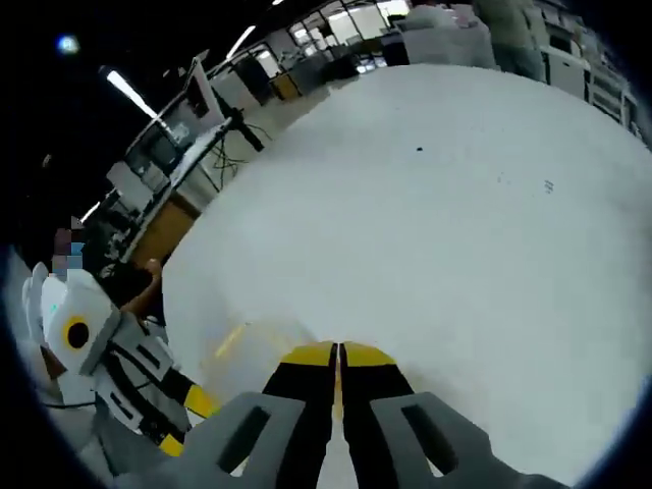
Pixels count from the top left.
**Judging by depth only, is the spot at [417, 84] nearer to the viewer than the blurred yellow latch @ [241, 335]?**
nope

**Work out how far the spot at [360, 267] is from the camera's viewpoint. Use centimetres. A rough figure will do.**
24 cm

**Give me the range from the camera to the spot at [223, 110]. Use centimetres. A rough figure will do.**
53 cm

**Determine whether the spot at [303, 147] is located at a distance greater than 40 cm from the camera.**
yep

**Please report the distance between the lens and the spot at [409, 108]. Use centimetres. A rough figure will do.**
40 cm

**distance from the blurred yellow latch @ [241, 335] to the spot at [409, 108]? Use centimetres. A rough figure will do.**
55 cm

